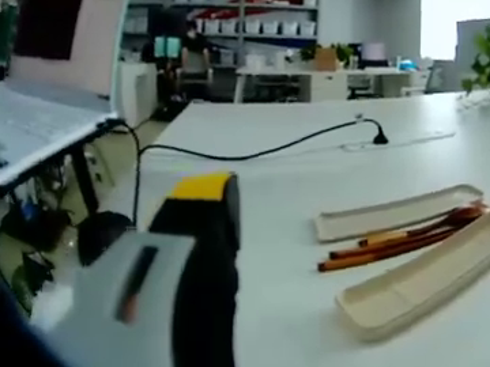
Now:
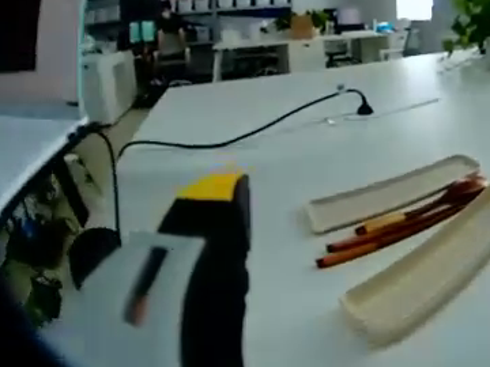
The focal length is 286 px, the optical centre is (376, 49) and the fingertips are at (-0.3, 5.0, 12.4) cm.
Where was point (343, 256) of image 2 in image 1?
[343, 263]
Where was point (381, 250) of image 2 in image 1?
[381, 261]
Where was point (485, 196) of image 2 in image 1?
[485, 218]
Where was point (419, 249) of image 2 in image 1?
[416, 261]
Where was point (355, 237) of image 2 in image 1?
[358, 248]
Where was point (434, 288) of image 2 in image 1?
[426, 296]
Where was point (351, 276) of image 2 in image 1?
[349, 280]
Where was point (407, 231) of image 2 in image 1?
[407, 247]
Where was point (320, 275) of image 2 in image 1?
[320, 278]
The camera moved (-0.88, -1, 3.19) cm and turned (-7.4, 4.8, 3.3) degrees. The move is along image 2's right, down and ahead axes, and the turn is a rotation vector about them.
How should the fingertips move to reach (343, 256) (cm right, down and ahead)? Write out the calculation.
In image 1: (343, 263)
Lens distortion: too large to triangulate
Depth by eye ≈ 21.0 cm
Right of the camera ≈ -3.0 cm
Down from the camera ≈ 19.1 cm
Offset = (right, down, depth) - fingertips = (-3.0, 19.1, 21.0) - (-0.3, 5.0, 12.4) = (-2.7, 14.1, 8.6) cm
Between the fingers? no
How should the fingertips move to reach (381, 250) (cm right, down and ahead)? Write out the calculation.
In image 1: (381, 261)
Lens distortion: too large to triangulate
Depth by eye ≈ 22.3 cm
Right of the camera ≈ 0.5 cm
Down from the camera ≈ 19.3 cm
Offset = (right, down, depth) - fingertips = (0.5, 19.3, 22.3) - (-0.3, 5.0, 12.4) = (0.8, 14.3, 9.9) cm
Between the fingers? no
